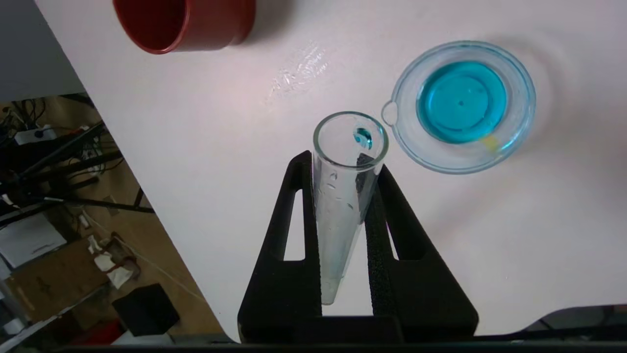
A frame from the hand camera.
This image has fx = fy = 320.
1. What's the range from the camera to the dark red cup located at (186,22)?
22.2 cm
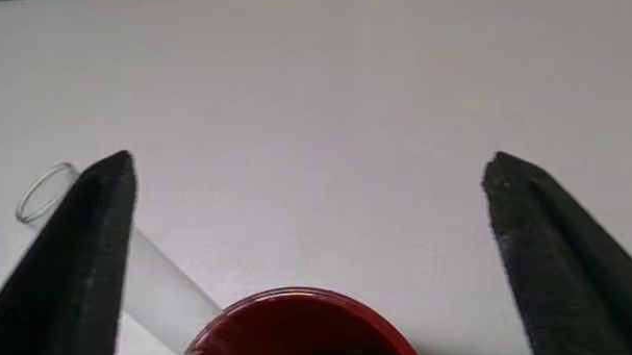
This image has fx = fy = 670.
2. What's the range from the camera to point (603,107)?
29.2 cm
